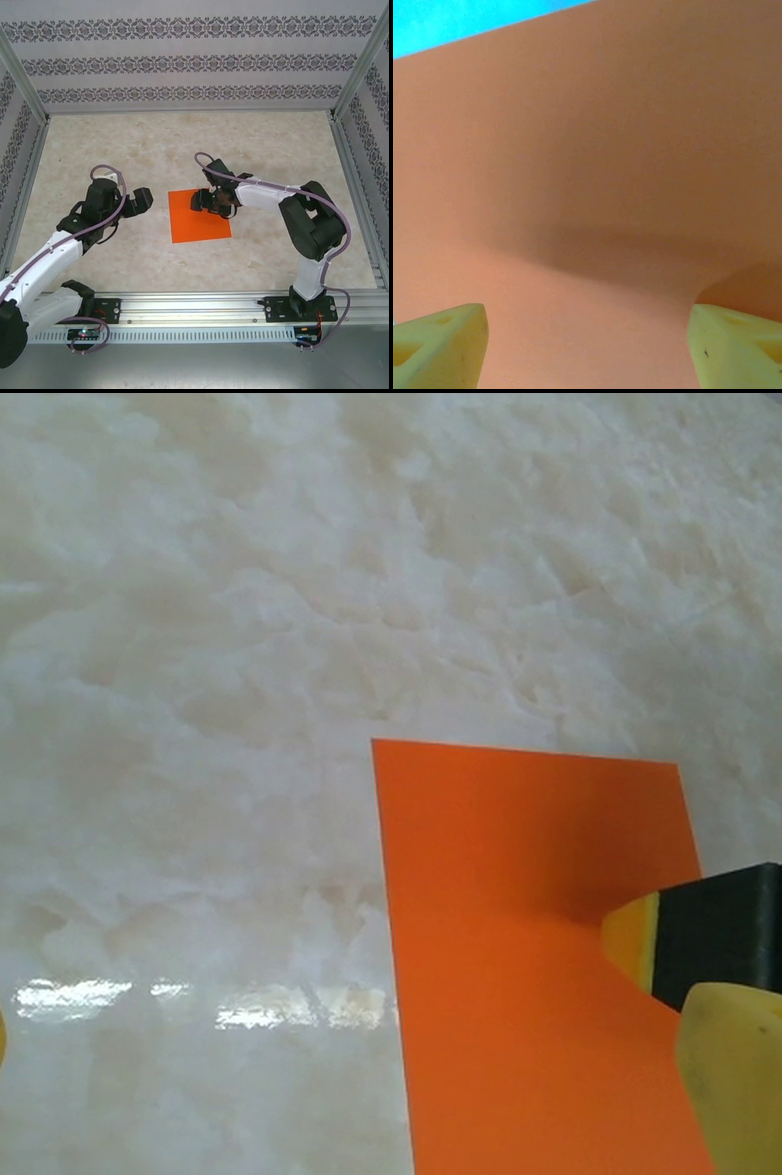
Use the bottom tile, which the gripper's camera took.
Is the orange sheet near (520, 934) on the left or right of the gripper as seen in the photo?
Answer: Right
Along the gripper's forward direction, how far do the fingertips have left to the orange sheet near (520, 934)?
Answer: 15 centimetres
